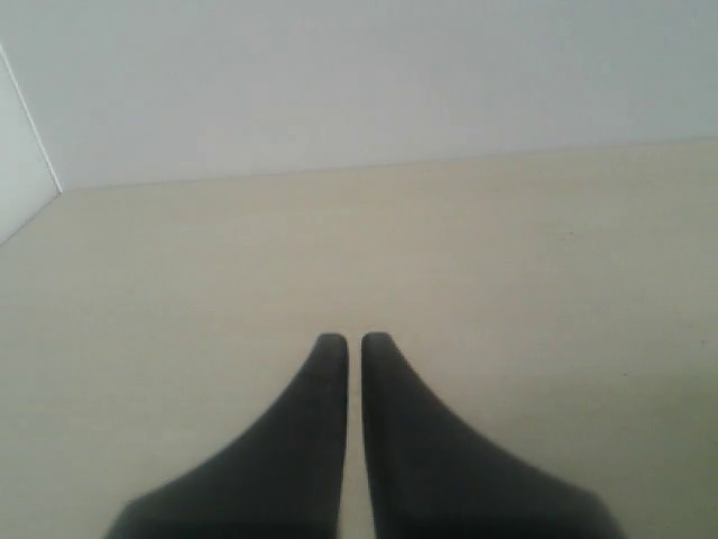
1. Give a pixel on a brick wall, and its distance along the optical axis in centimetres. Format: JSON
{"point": null, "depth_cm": null}
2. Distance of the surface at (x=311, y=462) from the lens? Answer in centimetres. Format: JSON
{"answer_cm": 6.6}
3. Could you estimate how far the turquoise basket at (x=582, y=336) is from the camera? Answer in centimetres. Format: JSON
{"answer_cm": null}
